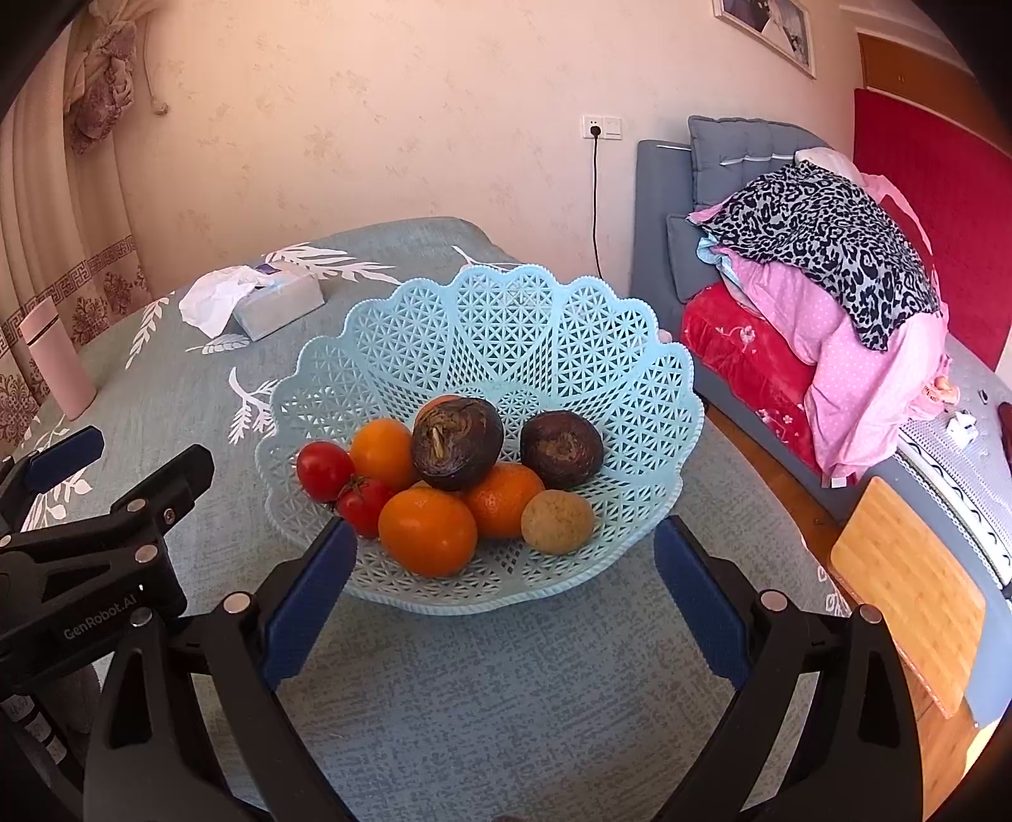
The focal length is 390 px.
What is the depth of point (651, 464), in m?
0.160
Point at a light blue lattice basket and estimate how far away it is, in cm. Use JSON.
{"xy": [522, 341], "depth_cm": 25.4}
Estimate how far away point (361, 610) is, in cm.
15.2
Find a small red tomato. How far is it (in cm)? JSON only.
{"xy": [324, 469], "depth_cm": 15.9}
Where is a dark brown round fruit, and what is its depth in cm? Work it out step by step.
Position in the image: (560, 443)
Endpoints: (532, 418), (590, 476)
Size in the image = sqrt((590 - 532)^2 + (476 - 418)^2) = 82 px
True size ≈ 4.0 cm
Distance = focal length * true size / size in the image = 390 * 4.0 / 82 = 19.0 cm
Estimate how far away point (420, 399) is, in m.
0.247
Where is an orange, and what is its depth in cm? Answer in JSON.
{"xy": [427, 529], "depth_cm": 13.3}
